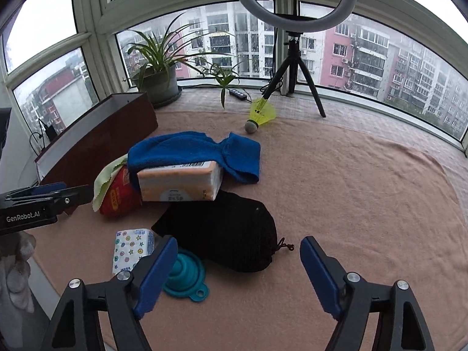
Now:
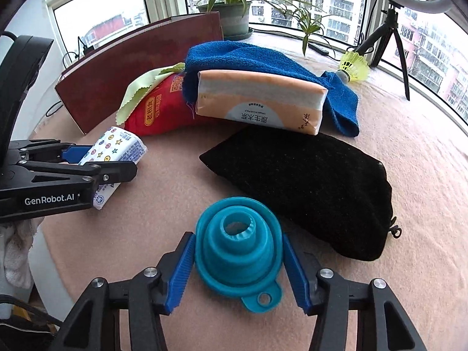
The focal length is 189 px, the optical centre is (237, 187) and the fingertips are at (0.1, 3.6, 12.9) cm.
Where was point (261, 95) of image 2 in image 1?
[175, 183]
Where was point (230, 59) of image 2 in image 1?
[153, 160]
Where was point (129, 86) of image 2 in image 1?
[95, 181]
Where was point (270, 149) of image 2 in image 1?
[188, 216]
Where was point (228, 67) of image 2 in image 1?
[153, 165]
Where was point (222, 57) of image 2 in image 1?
[149, 159]
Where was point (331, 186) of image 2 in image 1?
[225, 233]
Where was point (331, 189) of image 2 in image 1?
[225, 236]
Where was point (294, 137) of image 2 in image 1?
[201, 204]
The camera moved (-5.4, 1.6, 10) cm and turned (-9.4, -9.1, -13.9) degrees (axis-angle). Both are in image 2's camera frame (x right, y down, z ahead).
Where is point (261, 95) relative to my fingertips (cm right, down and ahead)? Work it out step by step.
Match in image 1: (175, 183)
Lens distortion: too large to triangulate
Estimated depth ≈ 13.6 cm
Right of the camera ≈ 1.9 cm
Down from the camera ≈ -7.3 cm
Offset = (right, down, depth) − fingertips = (1.9, -7.3, 13.6) − (0.1, 3.6, 12.9) = (1.8, -10.9, 0.7) cm
If I closed now, would that point be between the fingertips? no
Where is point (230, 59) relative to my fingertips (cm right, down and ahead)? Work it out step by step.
Match in image 1: (153, 160)
Lens distortion: too large to triangulate
Estimated depth ≈ 14.0 cm
Right of the camera ≈ -0.7 cm
Down from the camera ≈ -11.4 cm
Offset = (right, down, depth) − fingertips = (-0.7, -11.4, 14.0) − (0.1, 3.6, 12.9) = (-0.8, -15.0, 1.1) cm
If I closed now, would that point be between the fingertips? no
